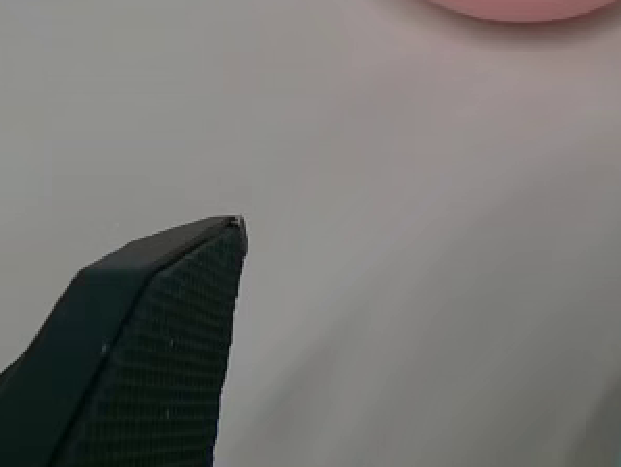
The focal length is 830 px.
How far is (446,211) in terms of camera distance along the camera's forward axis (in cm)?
23.6

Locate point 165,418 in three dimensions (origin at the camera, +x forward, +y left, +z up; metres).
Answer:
(0.080, 0.013, -0.017)

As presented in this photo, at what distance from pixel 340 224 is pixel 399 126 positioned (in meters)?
0.04

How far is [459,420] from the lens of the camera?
197 millimetres

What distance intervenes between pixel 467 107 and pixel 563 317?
0.08 meters

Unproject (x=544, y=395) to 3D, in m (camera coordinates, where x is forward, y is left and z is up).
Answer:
(0.200, -0.057, -0.040)

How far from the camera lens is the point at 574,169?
24.5 centimetres

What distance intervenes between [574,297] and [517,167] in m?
0.05

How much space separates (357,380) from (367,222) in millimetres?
49

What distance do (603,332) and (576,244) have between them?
0.095 ft

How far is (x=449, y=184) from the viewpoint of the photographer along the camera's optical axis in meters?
0.24

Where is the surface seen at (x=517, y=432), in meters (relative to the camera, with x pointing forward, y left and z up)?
(0.194, -0.049, -0.047)

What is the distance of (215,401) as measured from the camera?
9.5 centimetres

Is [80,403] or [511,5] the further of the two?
[511,5]

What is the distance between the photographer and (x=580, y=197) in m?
0.24

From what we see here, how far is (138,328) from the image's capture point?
74mm

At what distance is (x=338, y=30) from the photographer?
0.28 meters

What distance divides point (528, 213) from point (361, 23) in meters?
0.10

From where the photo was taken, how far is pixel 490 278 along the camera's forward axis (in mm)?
222
